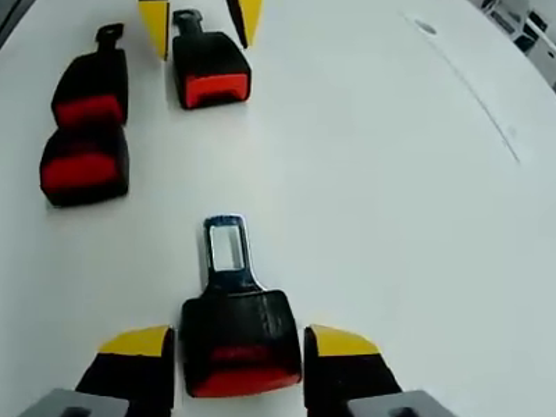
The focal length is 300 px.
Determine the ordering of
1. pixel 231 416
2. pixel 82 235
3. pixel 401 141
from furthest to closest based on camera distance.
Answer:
pixel 401 141 > pixel 82 235 > pixel 231 416

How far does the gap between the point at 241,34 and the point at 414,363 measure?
0.854 feet

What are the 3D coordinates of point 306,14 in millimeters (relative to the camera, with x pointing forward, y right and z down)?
(286, 43, -221)

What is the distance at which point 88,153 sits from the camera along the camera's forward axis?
0.13 metres

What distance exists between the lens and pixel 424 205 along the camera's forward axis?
0.20 metres

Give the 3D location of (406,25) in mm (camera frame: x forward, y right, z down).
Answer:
(340, 201, -259)

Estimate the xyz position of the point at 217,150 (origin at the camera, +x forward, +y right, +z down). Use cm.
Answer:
(18.0, -3.8, -3.7)

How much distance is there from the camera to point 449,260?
0.19 m

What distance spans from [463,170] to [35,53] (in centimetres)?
43.9

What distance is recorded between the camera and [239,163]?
0.18 meters

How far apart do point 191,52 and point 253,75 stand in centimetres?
5.9

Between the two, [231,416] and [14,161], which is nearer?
[231,416]

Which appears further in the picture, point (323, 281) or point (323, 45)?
point (323, 45)

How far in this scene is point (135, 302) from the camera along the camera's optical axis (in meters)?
0.13

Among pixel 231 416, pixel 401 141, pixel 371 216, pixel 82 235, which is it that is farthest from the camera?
pixel 401 141

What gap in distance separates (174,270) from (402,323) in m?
0.13

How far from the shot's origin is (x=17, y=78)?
0.17m

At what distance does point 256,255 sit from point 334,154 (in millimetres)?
92

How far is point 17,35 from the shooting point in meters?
0.20

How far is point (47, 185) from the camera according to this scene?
0.12 meters

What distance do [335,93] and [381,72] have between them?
79mm

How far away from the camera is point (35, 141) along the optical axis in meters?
0.15

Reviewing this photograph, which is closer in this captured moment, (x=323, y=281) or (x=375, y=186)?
(x=323, y=281)
